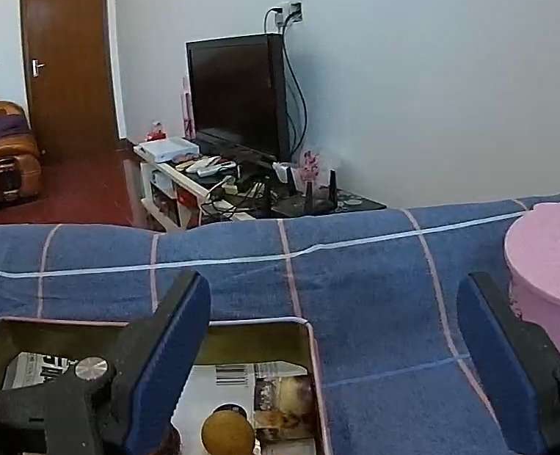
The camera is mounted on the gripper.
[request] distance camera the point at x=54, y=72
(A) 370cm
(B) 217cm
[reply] A
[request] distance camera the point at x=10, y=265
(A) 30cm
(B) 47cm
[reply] A
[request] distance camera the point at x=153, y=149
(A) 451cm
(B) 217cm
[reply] B
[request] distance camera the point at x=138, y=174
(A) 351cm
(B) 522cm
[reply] A
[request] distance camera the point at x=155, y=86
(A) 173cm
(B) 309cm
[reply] B
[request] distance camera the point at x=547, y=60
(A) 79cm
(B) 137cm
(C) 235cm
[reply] A
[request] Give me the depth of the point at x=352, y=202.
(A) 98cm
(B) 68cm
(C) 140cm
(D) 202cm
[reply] C
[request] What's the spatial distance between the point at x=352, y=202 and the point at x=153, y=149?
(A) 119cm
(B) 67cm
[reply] A
